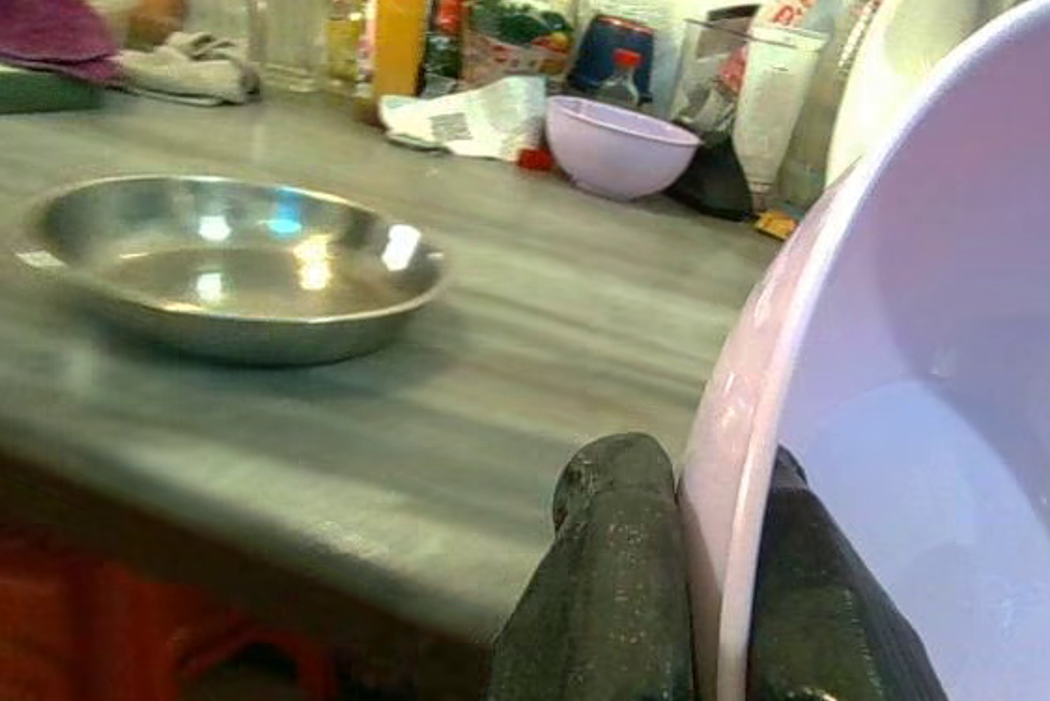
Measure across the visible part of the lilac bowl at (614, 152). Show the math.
Actual span: about 11.8 cm
Endpoints: (549, 135), (682, 170)
Span in pixels = sqrt((682 - 549)^2 + (170 - 135)^2) = 138 px
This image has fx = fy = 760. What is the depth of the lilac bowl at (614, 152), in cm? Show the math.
Depth = focal length * actual span / span in pixels = 760 * 11.8 / 138 = 65.0 cm
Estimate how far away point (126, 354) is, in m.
0.275
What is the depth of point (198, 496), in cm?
22.8
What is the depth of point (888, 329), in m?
0.122
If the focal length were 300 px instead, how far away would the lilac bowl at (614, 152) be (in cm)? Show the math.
Depth = focal length * actual span / span in pixels = 300 * 11.8 / 138 = 25.7 cm
